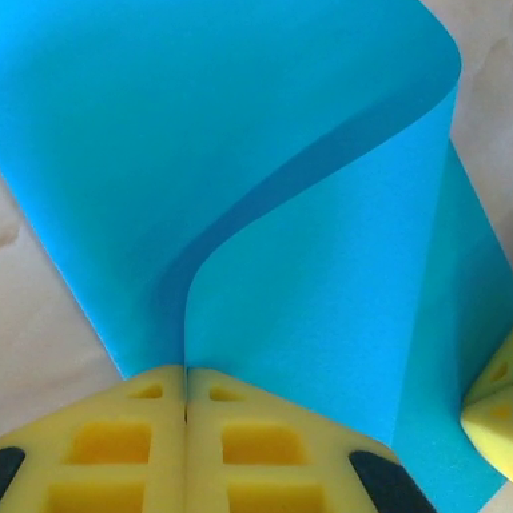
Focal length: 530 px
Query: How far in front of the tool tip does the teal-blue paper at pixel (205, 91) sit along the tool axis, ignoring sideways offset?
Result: About 3.7 centimetres.
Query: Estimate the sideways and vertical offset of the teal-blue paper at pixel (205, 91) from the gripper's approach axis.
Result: 0.4 centimetres to the right and 4.5 centimetres up.
